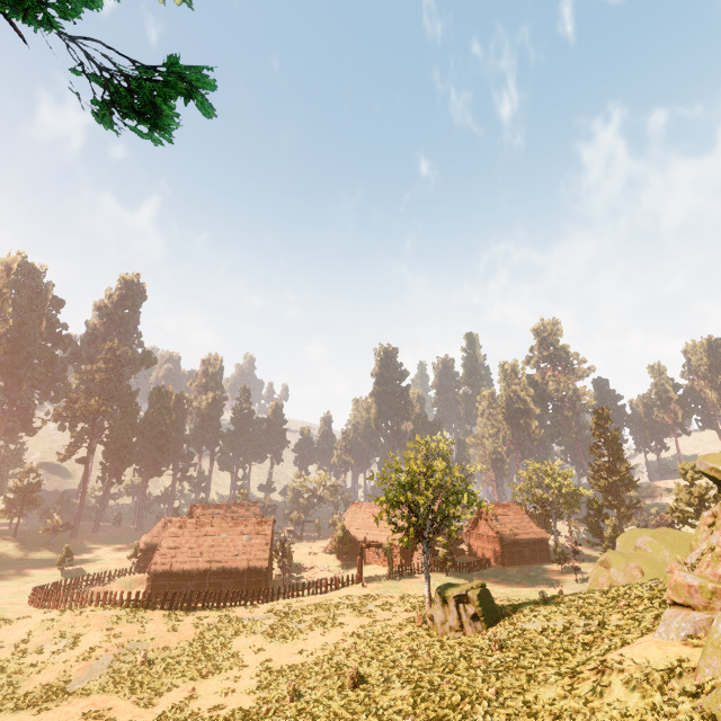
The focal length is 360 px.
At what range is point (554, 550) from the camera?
46688mm

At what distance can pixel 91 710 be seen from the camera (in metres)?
16.8

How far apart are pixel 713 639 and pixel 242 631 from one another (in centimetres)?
2758

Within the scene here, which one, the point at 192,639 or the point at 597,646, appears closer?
the point at 597,646

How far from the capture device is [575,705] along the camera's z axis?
31.8ft

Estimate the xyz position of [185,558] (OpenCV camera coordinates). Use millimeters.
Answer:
(-19377, 21869, 39875)

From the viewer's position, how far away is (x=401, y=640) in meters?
20.9

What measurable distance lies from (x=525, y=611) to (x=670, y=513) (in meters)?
37.4

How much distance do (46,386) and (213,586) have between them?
66.0 m

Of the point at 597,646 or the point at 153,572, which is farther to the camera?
the point at 153,572

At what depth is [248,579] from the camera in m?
39.9

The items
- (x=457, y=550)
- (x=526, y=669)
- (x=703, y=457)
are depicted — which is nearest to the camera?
(x=526, y=669)

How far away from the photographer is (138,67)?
10.9 feet

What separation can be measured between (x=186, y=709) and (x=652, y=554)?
29.6 meters

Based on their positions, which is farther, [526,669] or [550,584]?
[550,584]

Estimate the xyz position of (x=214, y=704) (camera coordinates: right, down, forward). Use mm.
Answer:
(-6760, 15946, 16703)

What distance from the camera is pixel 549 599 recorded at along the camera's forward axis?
21781 millimetres

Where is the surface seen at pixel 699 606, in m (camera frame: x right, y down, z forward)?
(9.78, 7.11, 10.41)

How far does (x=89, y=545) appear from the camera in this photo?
61.0 metres

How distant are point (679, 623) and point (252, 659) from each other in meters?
22.1

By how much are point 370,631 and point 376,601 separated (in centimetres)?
868

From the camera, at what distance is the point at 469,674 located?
14.3 metres

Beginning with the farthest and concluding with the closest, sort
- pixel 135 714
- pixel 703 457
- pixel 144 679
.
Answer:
pixel 144 679, pixel 703 457, pixel 135 714
